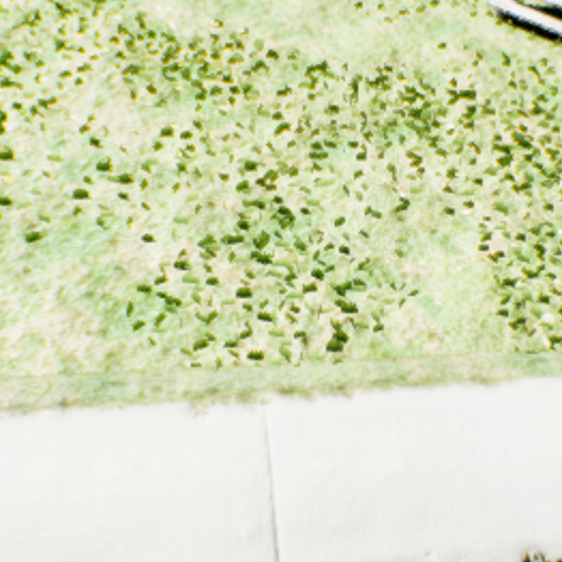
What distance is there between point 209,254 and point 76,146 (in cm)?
173

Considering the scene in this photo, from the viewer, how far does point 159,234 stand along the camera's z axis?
5159 millimetres

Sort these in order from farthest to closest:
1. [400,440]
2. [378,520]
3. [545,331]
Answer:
[545,331] > [400,440] > [378,520]

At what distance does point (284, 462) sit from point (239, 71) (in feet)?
14.8

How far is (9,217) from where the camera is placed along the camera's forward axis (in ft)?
16.9

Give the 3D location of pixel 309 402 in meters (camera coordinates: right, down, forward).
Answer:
(0.19, 0.70, 4.08)

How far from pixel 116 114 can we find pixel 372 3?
165 inches

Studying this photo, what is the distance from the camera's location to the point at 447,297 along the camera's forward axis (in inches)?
195

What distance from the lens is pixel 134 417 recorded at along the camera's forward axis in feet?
12.9

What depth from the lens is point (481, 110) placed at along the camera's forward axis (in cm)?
675

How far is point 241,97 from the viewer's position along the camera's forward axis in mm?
6656

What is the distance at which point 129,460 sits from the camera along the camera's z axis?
3754 millimetres

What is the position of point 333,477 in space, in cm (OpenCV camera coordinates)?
(30, 105, 375)

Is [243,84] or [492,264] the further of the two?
[243,84]

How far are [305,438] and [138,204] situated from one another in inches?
94.9

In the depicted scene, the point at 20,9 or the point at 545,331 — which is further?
the point at 20,9

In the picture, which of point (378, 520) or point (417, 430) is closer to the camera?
point (378, 520)

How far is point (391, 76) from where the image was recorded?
7219 millimetres

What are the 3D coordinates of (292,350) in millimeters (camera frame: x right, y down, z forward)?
(97, 440, 4475)

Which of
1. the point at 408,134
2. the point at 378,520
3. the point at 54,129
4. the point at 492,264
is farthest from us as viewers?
the point at 408,134

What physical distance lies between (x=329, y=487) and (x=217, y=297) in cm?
160

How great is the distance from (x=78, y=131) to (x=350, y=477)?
3.84m

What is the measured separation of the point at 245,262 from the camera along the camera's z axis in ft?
16.5
